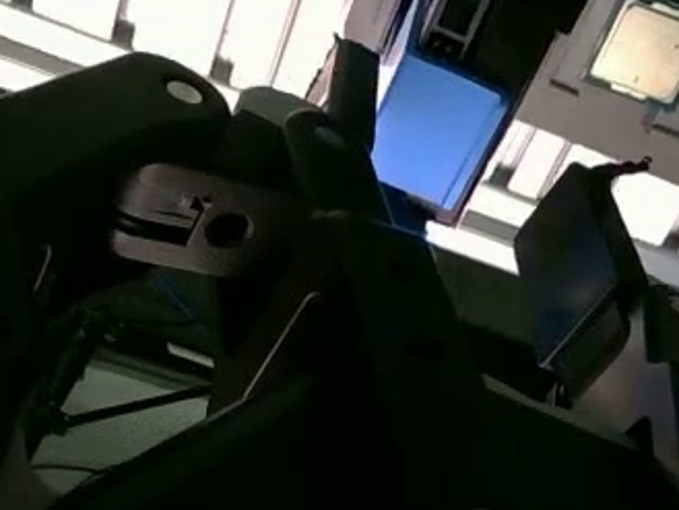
What's the depth to point x=242, y=180 (mm)? Reply in plain English. It's roughly 108 mm from the lens.
What's the depth to point x=372, y=257 (mm)? Reply in plain English. It's roughly 89 mm from the lens.
What's the depth to point x=438, y=13 (mm)? Reply in plain English. It's roughly 142 mm from the lens.
What's the depth to point x=508, y=213 (mm)? Reply in plain English. It's roughly 336 mm from the lens.
What's the depth to point x=552, y=354 (mm)? Reply in plain English. It's roughly 131 mm from the lens.
